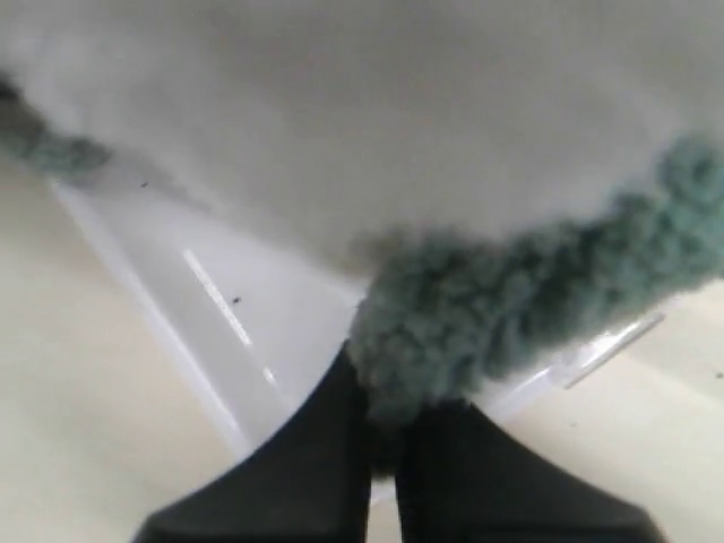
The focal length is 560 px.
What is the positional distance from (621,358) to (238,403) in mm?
124

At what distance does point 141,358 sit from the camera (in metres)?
0.183

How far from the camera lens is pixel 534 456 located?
0.071 m

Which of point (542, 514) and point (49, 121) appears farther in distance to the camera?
point (49, 121)

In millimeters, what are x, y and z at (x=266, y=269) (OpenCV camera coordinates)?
(-31, 7, 185)

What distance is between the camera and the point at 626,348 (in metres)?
0.179

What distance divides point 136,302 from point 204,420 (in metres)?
0.044

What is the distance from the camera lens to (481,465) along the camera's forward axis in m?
0.068

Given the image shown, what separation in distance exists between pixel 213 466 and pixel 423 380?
0.113 m

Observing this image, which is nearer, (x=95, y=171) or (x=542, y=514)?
(x=542, y=514)

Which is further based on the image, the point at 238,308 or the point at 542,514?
the point at 238,308

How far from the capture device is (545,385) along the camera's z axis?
0.178m

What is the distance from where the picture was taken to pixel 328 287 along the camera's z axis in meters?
0.184

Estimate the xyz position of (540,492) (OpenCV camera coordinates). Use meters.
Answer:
(0.019, 0.026, 0.060)

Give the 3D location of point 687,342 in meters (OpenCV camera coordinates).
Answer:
(0.103, 0.029, 0.178)

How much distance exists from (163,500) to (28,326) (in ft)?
0.236

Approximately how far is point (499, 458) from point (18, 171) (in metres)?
0.187

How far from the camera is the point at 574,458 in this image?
17.7cm

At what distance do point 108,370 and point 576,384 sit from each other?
0.151 metres

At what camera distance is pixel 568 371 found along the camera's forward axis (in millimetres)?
178

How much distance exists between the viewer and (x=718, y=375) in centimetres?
17.6
